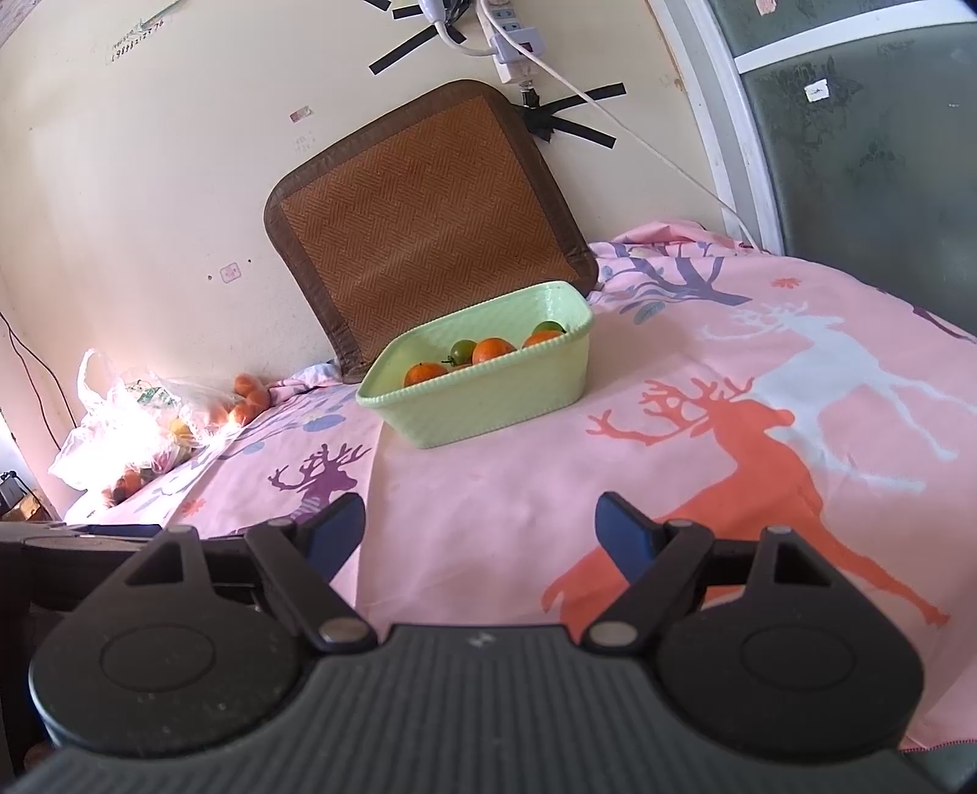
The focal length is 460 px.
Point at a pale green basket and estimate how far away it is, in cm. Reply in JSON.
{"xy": [534, 382], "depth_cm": 27.6}
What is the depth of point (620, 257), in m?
0.550
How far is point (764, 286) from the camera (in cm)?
34.6
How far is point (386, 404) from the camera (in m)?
0.282
